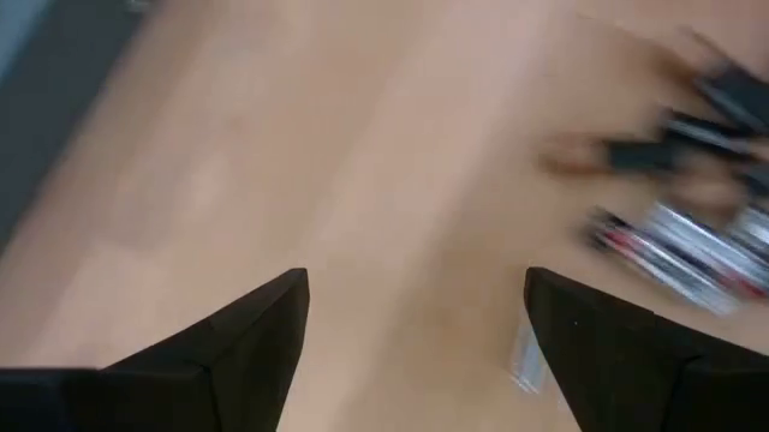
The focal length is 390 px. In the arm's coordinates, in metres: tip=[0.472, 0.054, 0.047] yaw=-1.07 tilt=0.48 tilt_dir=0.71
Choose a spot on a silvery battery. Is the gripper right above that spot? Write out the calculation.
Silvery battery: at (725, 258)
Going straight down, the gripper lands at: (426, 281)
Gap right in the image ≈ 0.105 m
Gap up in the image ≈ 0.009 m
Image right, in the arm's axes = (cos(yaw), sin(yaw)) = (cos(-1.07), sin(-1.07)) = (0.480, -0.877)
Image up, in the arm's axes = (-sin(yaw), cos(yaw)) = (0.877, 0.480)
Move = gap right × image right + gap up × image up = 0.105 × (0.480, -0.877) + 0.009 × (0.877, 0.480) = (0.058, -0.088) m
Target = tip + move = (0.472, 0.054) + (0.058, -0.088) = (0.530, -0.034) m
Length of the move = √(0.058² + (-0.088)²) = 0.105 m
Lined up (within 0.02 m)? 0.105 ≥ 0.02, so no
